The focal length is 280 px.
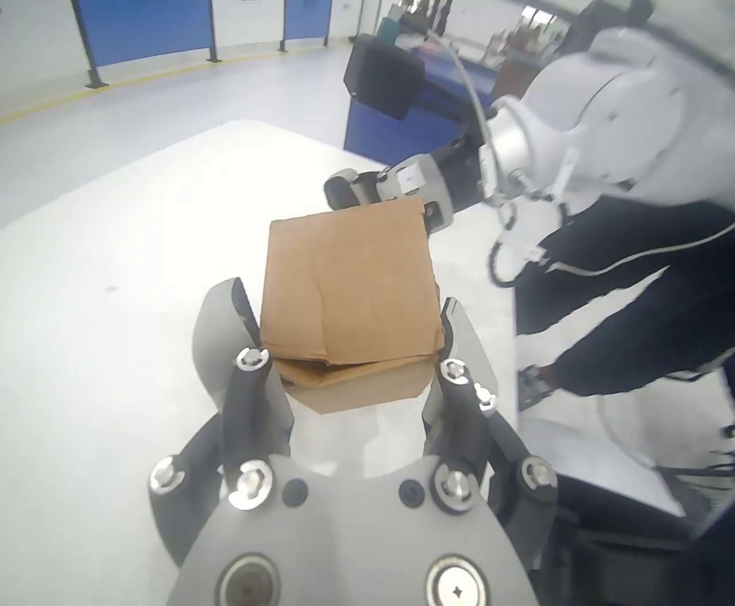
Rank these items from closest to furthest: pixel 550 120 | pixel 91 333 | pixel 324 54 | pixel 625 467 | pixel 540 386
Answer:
pixel 550 120, pixel 91 333, pixel 625 467, pixel 540 386, pixel 324 54

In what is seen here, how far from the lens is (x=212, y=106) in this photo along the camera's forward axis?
225.6 centimetres

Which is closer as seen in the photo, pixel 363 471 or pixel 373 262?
pixel 373 262

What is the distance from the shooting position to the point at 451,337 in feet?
0.34

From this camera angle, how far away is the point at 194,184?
1.301 ft

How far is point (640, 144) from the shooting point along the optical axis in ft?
0.57

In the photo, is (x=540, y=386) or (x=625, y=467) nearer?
(x=625, y=467)

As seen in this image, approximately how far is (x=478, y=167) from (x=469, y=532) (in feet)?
0.75

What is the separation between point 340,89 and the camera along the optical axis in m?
3.15

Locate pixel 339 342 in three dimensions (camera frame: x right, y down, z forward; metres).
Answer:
(-0.007, 0.016, 0.107)

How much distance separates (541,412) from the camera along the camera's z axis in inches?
40.22

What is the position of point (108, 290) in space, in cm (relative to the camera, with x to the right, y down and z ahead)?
(-24.9, -1.3, 26.4)

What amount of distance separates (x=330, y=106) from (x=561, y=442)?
3218mm

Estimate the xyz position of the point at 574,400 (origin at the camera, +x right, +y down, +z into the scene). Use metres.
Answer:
(0.896, 0.403, 1.088)

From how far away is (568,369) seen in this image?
855 mm

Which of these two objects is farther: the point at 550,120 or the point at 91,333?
the point at 91,333

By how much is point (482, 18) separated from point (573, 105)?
608.9 centimetres

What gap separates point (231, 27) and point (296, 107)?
1.69 m

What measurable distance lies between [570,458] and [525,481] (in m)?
0.72

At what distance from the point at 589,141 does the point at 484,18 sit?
609.5cm

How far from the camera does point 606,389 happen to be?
2.528 feet

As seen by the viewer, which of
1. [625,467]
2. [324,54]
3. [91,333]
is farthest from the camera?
[324,54]

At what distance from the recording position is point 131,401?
20.7 centimetres
